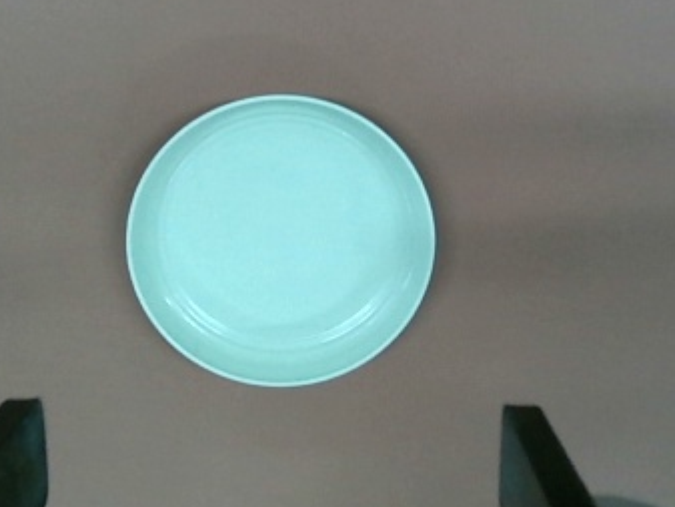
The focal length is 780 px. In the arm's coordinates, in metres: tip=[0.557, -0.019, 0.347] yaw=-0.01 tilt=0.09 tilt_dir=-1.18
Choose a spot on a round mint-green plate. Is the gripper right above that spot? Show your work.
Round mint-green plate: pixel (279, 227)
Spot straight below the gripper: (291, 129)
Gap right in the picture ≈ -0.009 m
Gap up in the picture ≈ -0.066 m
Picture right, in the arm's axes = (cos(yaw), sin(yaw)) = (cos(-0.01), sin(-0.01)) = (1.000, -0.010)
Picture up, in the arm's axes = (-sin(yaw), cos(yaw)) = (0.010, 1.000)
Move = gap right · picture right + gap up · picture up = -0.009 · (1.000, -0.010) + (-0.066) · (0.010, 1.000) = (-0.010, -0.066) m
New position = tip + move = (0.557, -0.019) + (-0.010, -0.066) = (0.547, -0.085) m
Distance to move = √((-0.010)² + (-0.066)²) = 0.067 m
Lined up (within 0.02 m)? 0.067 ≥ 0.02, so no
